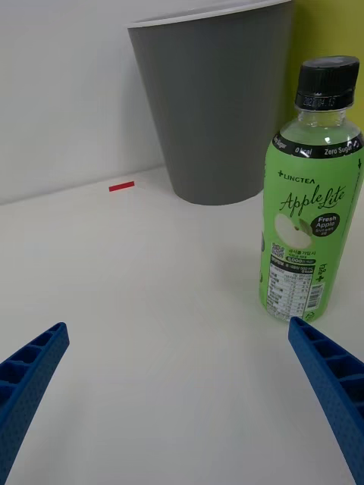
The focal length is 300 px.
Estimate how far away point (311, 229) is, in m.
0.198
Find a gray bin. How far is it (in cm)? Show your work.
Pixel: (214, 96)
Opposite edges: (208, 9), (247, 198)
Size in the image = √((247 - 208)² + (198 - 9)²) = 193 px
Real size ≈ 23.2 cm
Depth = focal length · real size / size in the image = 300 · 23.2 / 193 = 36.1 cm
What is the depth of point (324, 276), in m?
0.227
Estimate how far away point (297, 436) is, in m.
0.197
